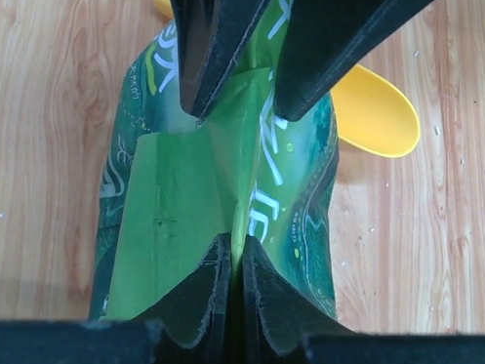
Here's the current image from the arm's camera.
the yellow scoop lateral offset from jaws = 0.101 m to the right.
remaining end effector advance to the yellow scoop = 0.155 m.
